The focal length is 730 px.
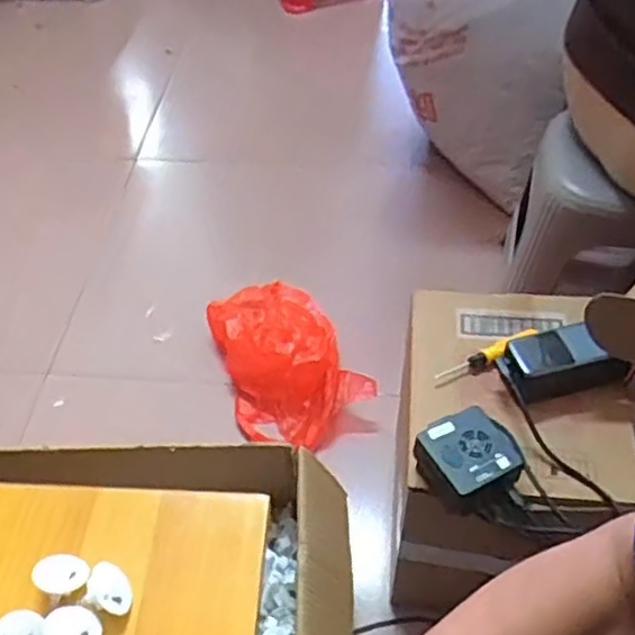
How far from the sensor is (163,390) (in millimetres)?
1168

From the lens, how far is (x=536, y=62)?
4.077 feet

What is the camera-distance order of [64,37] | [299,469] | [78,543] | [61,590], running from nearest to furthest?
[61,590], [78,543], [299,469], [64,37]

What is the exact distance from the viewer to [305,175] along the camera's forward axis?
1531 millimetres

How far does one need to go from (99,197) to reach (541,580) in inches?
80.35

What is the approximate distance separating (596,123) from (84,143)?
1.545 m

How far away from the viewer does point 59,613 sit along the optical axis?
427 mm

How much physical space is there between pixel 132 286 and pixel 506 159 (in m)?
0.690

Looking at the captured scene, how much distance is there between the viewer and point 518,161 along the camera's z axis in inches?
50.96

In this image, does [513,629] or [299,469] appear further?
[299,469]

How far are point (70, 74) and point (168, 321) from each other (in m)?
0.999

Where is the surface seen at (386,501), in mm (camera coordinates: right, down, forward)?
(104, 281, 1092)

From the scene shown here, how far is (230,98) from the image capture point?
5.848ft

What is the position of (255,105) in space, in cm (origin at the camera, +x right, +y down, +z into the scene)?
(-14.0, -47.4, 167.9)

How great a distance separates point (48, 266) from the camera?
2.339 m

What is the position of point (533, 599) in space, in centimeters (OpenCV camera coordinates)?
(11.3, 14.8, 37.3)

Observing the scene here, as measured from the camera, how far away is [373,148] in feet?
4.696

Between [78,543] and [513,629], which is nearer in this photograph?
[513,629]

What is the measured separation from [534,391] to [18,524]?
50.9 centimetres

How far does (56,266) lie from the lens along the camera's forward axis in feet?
7.688

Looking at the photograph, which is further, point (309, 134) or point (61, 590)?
point (309, 134)

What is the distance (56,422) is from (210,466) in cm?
34.2

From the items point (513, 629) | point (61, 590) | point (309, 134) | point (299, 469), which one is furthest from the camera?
point (309, 134)
